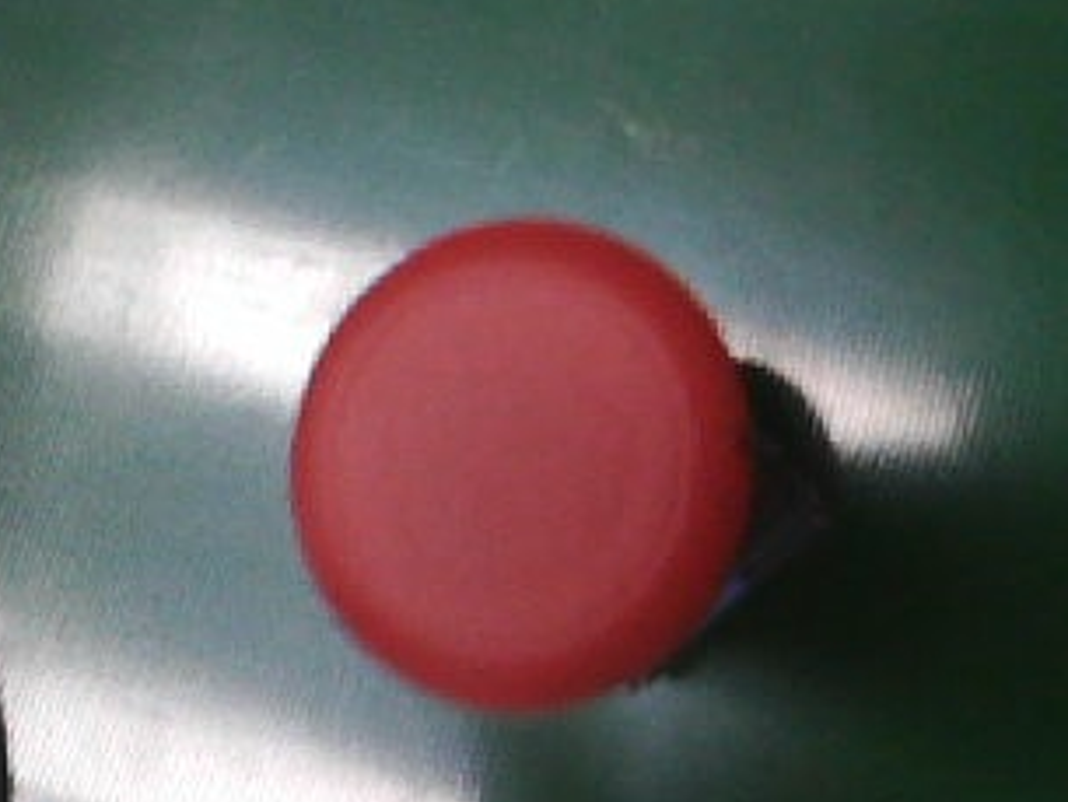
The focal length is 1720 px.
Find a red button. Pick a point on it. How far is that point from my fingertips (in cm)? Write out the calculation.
Where the fingertips would meet: pixel (601, 681), depth: about 11.7 cm
Red button: pixel (523, 450), depth: about 11.0 cm
Ahead = object depth - fingertip depth = 11.0 - 11.7 = -0.7 cm
Right of the fingertips: about -0.5 cm
Down from the fingertips: about -1.7 cm
Distance = sqrt(ahead^2 + right^2 + down^2) = sqrt((-0.7)^2 + (-0.5)^2 + (-1.7)^2) = 1.9 cm
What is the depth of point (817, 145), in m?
0.208
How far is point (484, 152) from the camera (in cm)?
21.6
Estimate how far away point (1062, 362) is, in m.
0.199
